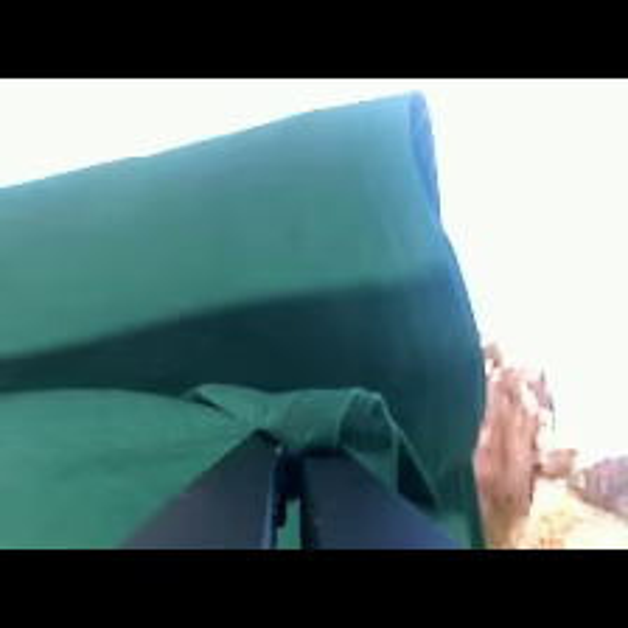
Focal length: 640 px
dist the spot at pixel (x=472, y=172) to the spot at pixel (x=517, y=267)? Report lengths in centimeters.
approx. 4.2 centimetres
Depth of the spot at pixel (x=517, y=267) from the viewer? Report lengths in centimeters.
approx. 25.9 centimetres
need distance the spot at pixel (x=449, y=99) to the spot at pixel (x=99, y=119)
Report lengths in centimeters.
approx. 17.5 centimetres
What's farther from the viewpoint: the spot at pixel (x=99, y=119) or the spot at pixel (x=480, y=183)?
the spot at pixel (x=99, y=119)
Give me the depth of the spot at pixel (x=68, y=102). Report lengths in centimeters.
approx. 33.3 centimetres
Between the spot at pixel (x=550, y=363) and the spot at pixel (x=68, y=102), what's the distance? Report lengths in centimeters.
approx. 26.5 centimetres
